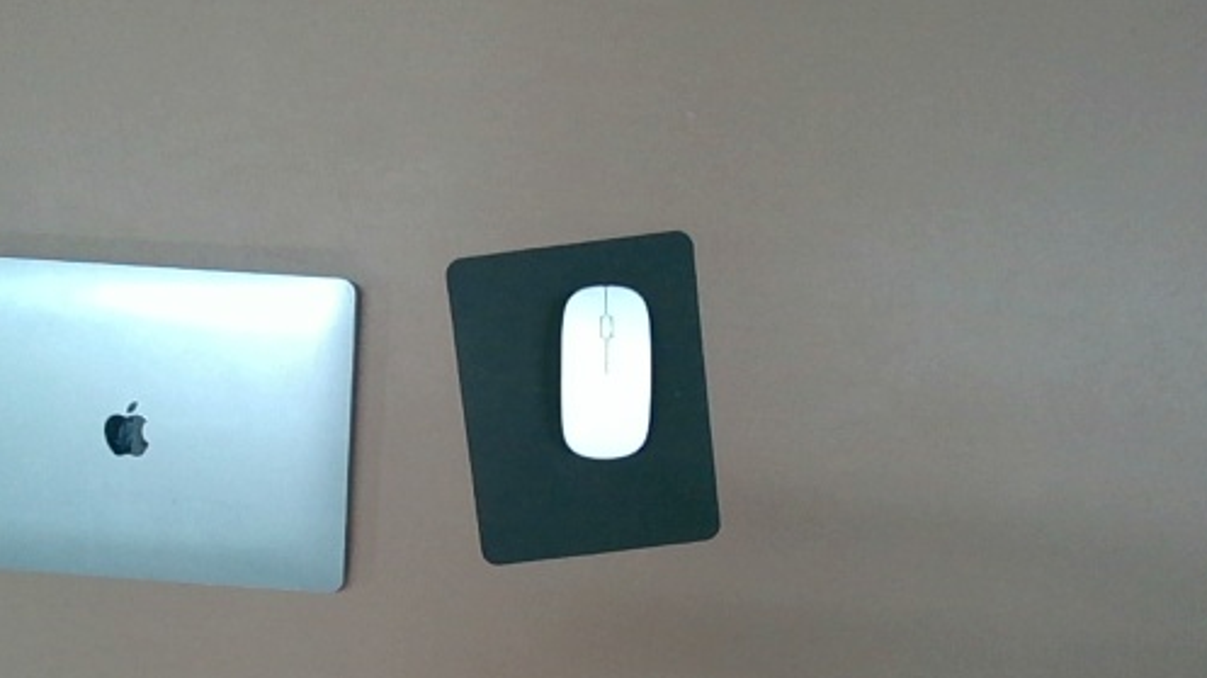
Please estimate how far the silver laptop located at (139, 424) lies from the mouse located at (608, 351). Round it. Tell me briefly.
From the silver laptop located at (139, 424) to the mouse located at (608, 351) it is 0.32m.
open gripper how much for the mouse? Round it. Tell me briefly.
A gripper closing on the mouse needs an opening of about 0.06m.
Report the longest visible dimension of the mouse. Round it. Tell me briefly.
From one end to the other, the mouse is roughly 0.11m.
